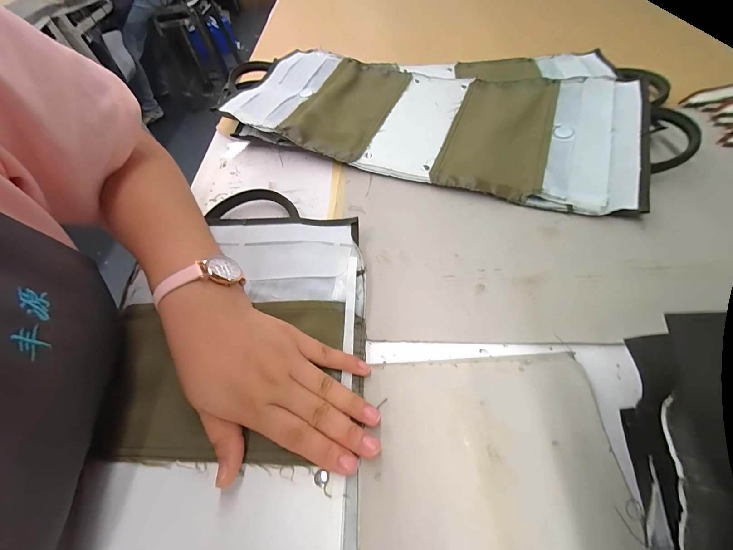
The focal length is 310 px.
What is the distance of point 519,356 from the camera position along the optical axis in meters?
0.247

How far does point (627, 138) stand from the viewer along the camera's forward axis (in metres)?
0.355

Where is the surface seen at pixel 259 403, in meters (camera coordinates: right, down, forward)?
(-0.072, 0.086, 0.211)

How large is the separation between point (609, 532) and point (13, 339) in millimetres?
338

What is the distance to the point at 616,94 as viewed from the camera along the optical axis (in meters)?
0.398

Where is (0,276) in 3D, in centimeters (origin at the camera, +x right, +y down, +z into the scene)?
(-18.5, 0.1, 15.9)

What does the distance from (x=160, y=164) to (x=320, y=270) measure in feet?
0.569

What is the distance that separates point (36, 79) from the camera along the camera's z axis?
19.3cm

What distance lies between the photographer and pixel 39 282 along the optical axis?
0.177 meters

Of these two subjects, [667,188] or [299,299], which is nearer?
[299,299]

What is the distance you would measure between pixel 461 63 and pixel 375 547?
2.125 ft

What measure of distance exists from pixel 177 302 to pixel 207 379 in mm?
59

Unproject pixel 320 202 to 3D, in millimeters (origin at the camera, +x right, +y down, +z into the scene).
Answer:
(-53, -84, 364)

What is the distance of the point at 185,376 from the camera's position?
0.214 metres

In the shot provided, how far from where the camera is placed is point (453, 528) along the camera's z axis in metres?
0.191

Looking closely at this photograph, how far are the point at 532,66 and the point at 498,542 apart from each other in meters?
0.580

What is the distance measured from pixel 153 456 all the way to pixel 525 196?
1.311 feet

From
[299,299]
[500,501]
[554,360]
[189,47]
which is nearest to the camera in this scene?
[500,501]

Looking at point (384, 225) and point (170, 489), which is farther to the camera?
point (384, 225)

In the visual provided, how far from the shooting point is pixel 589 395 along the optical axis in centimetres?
22.2

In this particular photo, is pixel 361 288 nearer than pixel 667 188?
Yes

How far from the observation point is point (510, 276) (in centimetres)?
29.1

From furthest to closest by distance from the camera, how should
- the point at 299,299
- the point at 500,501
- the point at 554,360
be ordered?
the point at 299,299 > the point at 554,360 > the point at 500,501
